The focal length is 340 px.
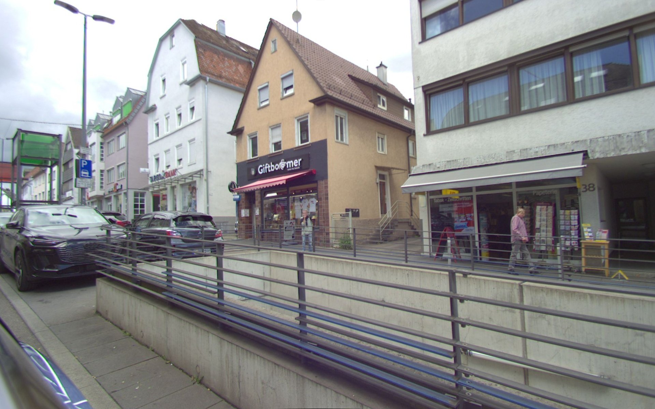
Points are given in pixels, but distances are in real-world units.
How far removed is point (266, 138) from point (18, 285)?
13514 millimetres

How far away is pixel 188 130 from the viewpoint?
80.8 ft

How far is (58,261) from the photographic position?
6112 millimetres

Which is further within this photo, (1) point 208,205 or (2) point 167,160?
(2) point 167,160

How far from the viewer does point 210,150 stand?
23.5 m

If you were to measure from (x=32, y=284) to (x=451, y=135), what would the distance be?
1185 cm

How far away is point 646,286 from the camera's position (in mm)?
7312

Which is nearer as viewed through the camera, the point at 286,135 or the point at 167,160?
the point at 286,135

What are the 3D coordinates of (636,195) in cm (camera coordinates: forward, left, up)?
(1515, -1399, 34)

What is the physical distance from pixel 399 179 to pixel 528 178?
11.7 metres

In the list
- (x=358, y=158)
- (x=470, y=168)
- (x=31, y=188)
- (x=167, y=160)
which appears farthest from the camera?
(x=31, y=188)

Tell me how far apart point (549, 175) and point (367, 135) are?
10.7 meters

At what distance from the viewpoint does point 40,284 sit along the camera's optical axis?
22.0ft

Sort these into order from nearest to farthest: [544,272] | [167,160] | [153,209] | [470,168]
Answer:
1. [544,272]
2. [470,168]
3. [167,160]
4. [153,209]

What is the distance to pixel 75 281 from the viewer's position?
7.04 metres

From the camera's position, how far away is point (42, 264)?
6084 mm

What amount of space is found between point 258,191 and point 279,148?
260cm

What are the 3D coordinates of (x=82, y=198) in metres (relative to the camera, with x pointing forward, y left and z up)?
(43.42, 30.58, 0.58)

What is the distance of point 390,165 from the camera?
19583 mm

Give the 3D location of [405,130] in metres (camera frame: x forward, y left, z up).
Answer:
(20.79, -5.10, 4.31)

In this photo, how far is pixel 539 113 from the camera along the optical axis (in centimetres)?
1003

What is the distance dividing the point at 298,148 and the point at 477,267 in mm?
10035

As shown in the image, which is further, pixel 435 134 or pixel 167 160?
pixel 167 160
